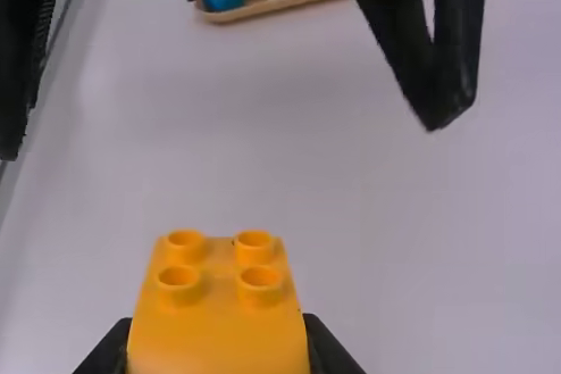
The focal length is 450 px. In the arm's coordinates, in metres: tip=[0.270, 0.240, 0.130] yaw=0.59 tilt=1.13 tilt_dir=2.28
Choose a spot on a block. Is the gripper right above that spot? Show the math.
Block: pixel (217, 356)
Spot straight below the gripper: (219, 341)
Gap right in the picture ≈ 0.005 m
Gap up in the picture ≈ -0.009 m
Picture right, in the arm's axes = (cos(yaw), sin(yaw)) = (cos(0.59), sin(0.59)) = (0.831, 0.556)
Picture up, in the arm's axes = (-sin(yaw), cos(yaw)) = (-0.556, 0.831)
Move = gap right × picture right + gap up × picture up = 0.005 × (0.831, 0.556) + (-0.009) × (-0.556, 0.831) = (0.009, -0.005) m
Goal = tip + move = (0.270, 0.240) + (0.009, -0.005) = (0.279, 0.235) m
Distance to move = √(0.009² + (-0.005)²) = 0.010 m
Lined up (within 0.02 m)? 0.010 < 0.02, so yes
